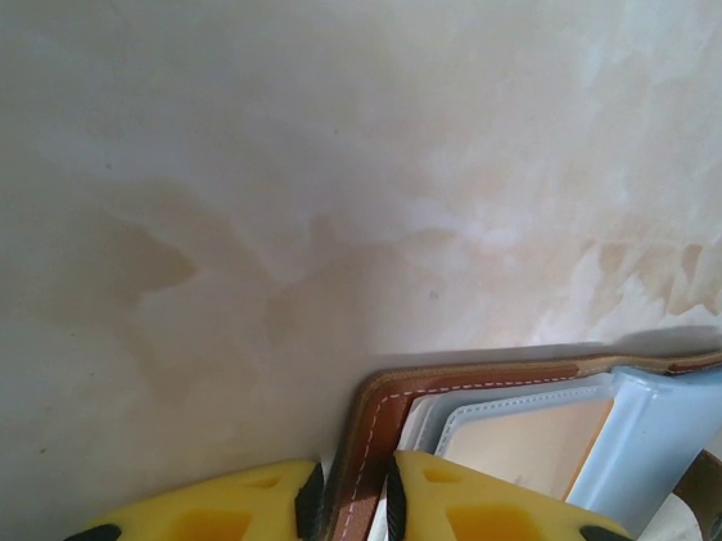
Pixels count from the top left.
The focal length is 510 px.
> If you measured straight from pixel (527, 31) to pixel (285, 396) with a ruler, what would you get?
6.4 centimetres
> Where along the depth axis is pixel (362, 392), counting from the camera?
8.4 centimetres
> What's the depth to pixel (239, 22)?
5.3 centimetres
